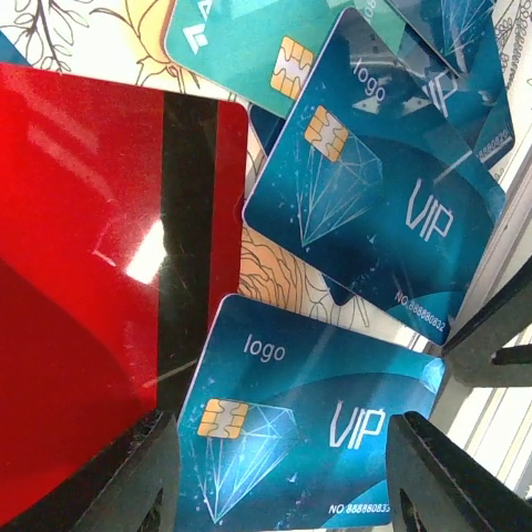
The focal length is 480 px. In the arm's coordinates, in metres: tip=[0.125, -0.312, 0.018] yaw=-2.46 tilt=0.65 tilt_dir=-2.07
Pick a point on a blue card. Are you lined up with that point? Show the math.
Blue card: at (375, 200)
Where the gripper would land if lowered straight down: (243, 406)
Error right in the image ≈ 0.039 m
Error up in the image ≈ 0.045 m
Image right, in the arm's axes = (cos(yaw), sin(yaw)) = (cos(-2.46), sin(-2.46)) = (-0.777, -0.630)
Image up, in the arm's axes = (-sin(yaw), cos(yaw)) = (0.630, -0.777)
Move = error right · image right + error up · image up = 0.039 · (-0.777, -0.630) + 0.045 · (0.630, -0.777) = (-0.002, -0.060) m
New position = tip + move = (0.125, -0.312) + (-0.002, -0.060) = (0.123, -0.372) m
Length of the move = √((-0.002)² + (-0.060)²) = 0.060 m
Lined up (within 0.02 m)? 0.060 ≥ 0.02, so no
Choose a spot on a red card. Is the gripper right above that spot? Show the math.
Red card: at (84, 169)
Where the gripper would land if lowered straight down: (243, 406)
Error right in the image ≈ -0.030 m
Error up in the image ≈ 0.054 m
Image right, in the arm's axes = (cos(yaw), sin(yaw)) = (cos(-2.46), sin(-2.46)) = (-0.777, -0.630)
Image up, in the arm's axes = (-sin(yaw), cos(yaw)) = (0.630, -0.777)
Move = error right · image right + error up · image up = -0.030 · (-0.777, -0.630) + 0.054 · (0.630, -0.777) = (0.057, -0.023) m
New position = tip + move = (0.125, -0.312) + (0.057, -0.023) = (0.182, -0.335) m
Length of the move = √(0.057² + (-0.023)²) = 0.061 m
Lined up (within 0.02 m)? 0.061 ≥ 0.02, so no
